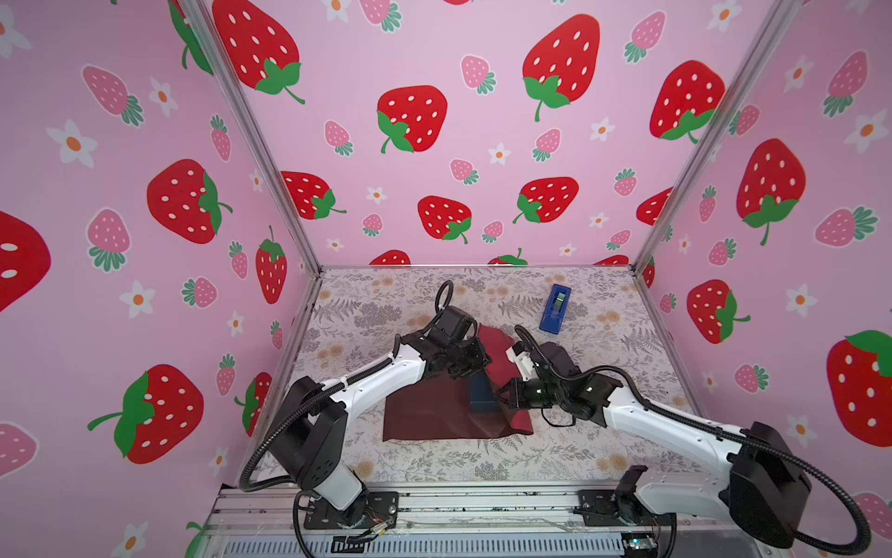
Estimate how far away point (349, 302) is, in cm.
113.8
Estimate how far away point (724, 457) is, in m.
0.436
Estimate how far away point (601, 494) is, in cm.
76.9
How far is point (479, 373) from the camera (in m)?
0.824
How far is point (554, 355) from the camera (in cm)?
63.1
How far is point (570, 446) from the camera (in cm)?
84.9
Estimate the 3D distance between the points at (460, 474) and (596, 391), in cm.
40.8
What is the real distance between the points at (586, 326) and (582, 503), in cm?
50.8
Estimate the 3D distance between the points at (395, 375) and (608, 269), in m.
0.983
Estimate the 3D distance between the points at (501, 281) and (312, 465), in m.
0.885
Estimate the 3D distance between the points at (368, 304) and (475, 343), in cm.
51.1
